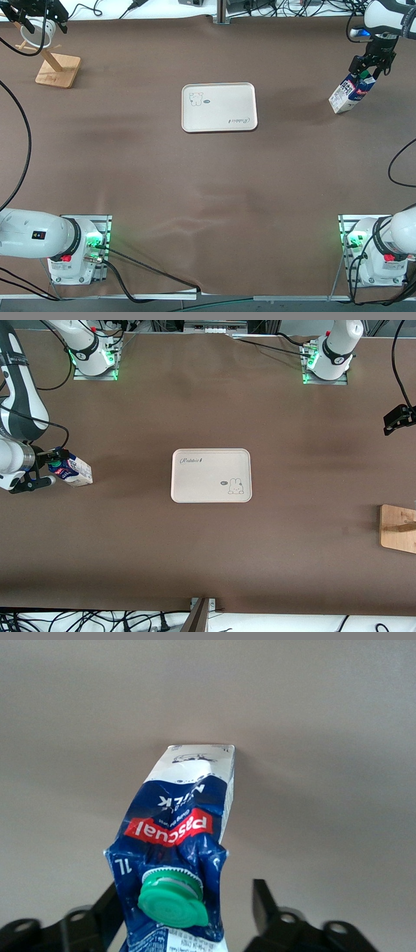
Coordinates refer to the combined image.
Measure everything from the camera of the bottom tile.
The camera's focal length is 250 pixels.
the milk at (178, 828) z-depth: 143 millimetres.
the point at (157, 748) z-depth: 285 millimetres.
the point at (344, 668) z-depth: 235 millimetres.
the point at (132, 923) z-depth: 129 millimetres.
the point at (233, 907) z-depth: 394 millimetres.
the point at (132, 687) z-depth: 258 millimetres.
